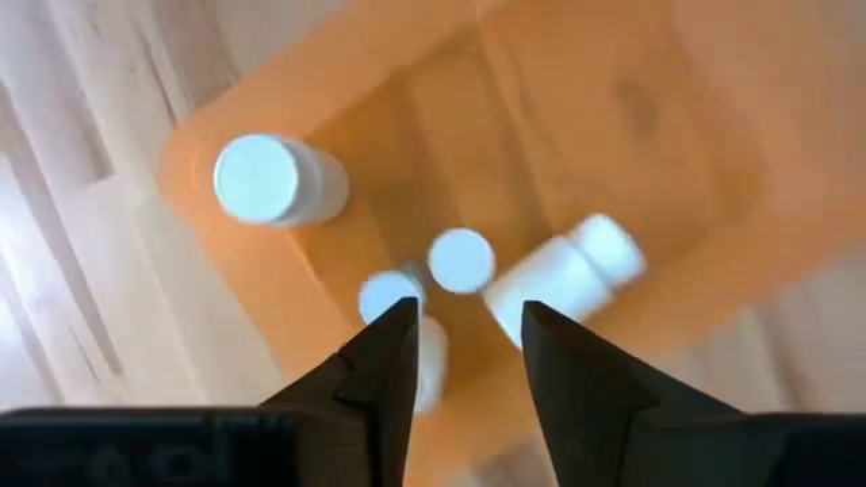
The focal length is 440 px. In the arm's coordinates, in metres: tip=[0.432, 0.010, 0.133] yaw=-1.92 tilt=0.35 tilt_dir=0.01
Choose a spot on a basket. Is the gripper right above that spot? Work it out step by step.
Basket: at (651, 122)
Going straight down, the gripper lands at: (483, 291)
Gap right in the image ≈ 0.085 m
Gap up in the image ≈ 0.080 m
Image right, in the arm's axes = (cos(yaw), sin(yaw)) = (cos(-1.92), sin(-1.92)) = (-0.342, -0.940)
Image up, in the arm's axes = (-sin(yaw), cos(yaw)) = (0.940, -0.342)
Move = gap right × image right + gap up × image up = 0.085 × (-0.342, -0.940) + 0.080 × (0.940, -0.342) = (0.046, -0.107) m
Target = tip + move = (0.432, 0.010) + (0.046, -0.107) = (0.478, -0.097) m
Length of the move = √(0.046² + (-0.107)²) = 0.116 m
Lined up (within 0.02 m)? 0.116 ≥ 0.02, so no
